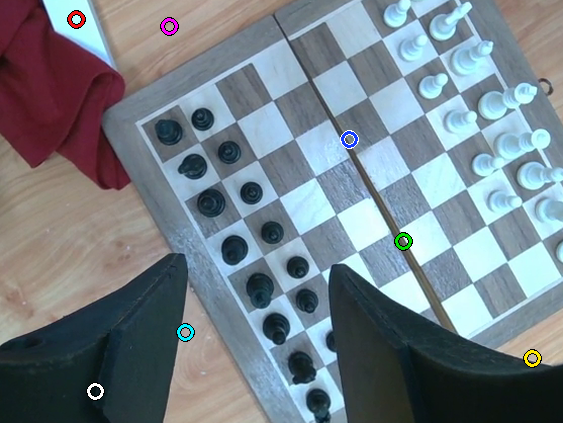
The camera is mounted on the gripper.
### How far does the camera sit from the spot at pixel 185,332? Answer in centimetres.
33.5 cm

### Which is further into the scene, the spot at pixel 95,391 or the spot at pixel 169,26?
the spot at pixel 169,26

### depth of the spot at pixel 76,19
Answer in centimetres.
29.9 cm

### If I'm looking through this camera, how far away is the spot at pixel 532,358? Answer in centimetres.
35.4 cm

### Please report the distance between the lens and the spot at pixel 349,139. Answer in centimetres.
31.1 cm

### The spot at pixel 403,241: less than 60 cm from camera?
yes

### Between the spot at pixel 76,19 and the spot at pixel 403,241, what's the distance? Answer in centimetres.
28.0 cm

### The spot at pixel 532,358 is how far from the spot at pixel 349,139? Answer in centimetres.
23.0 cm

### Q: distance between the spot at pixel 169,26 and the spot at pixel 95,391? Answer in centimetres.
31.6 cm

